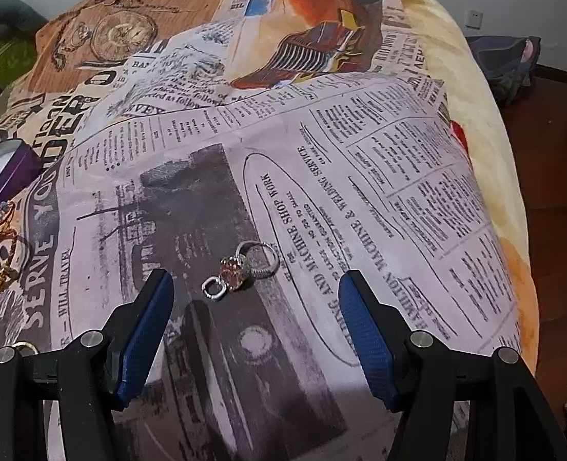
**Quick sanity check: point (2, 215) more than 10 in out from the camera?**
No

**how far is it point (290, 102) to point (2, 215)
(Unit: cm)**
22.2 cm

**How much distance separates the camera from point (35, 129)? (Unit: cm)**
26.0 cm

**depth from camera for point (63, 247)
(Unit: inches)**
5.7 in

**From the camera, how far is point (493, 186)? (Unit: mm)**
252 mm

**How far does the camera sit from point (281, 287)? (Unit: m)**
0.145 m

